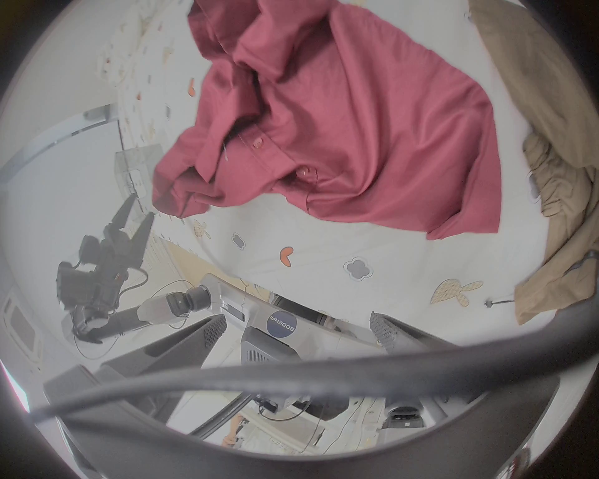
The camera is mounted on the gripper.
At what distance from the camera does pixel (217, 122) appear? 170 mm.
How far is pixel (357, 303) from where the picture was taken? 292 mm.
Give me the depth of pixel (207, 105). 203 mm.
